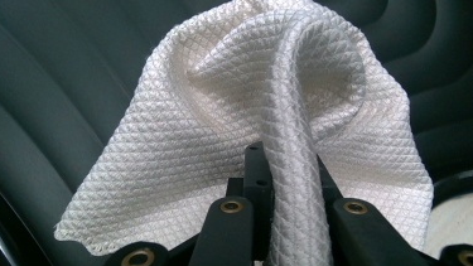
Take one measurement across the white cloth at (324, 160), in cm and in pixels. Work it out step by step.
Actual size ≈ 16.8 cm
Edge pixels: (128, 108), (432, 189)
Size in the image = sqrt((432 - 128)^2 + (189 - 108)^2) = 315 px
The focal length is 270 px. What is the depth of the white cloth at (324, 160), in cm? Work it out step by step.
Distance from the camera = focal length * actual size / size in the image = 270 * 16.8 / 315 = 14.4 cm
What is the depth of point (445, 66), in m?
0.25
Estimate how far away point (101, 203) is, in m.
0.13
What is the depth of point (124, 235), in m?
0.15
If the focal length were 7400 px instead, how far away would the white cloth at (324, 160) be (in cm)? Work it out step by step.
Distance from the camera = focal length * actual size / size in the image = 7400 * 16.8 / 315 = 394.7 cm
